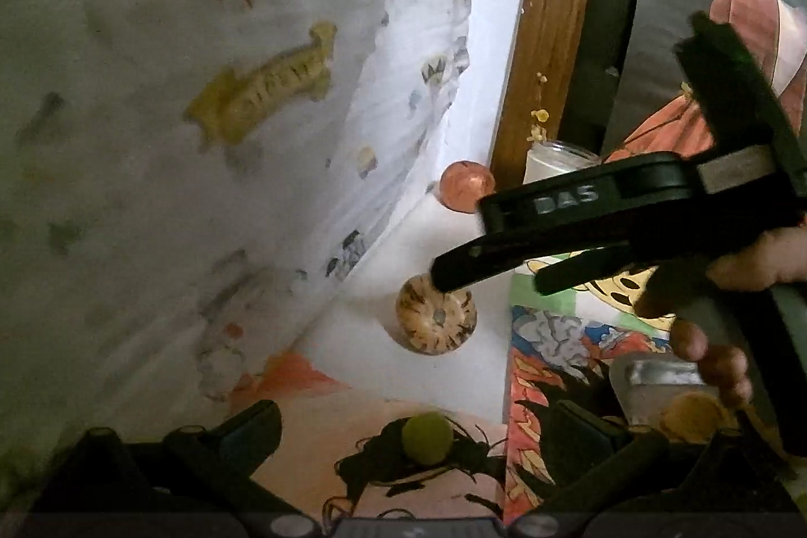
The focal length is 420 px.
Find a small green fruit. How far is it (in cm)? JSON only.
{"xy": [428, 435], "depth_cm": 19.6}
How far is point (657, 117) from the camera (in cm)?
60.1
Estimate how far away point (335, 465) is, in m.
0.190
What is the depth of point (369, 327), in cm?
28.2
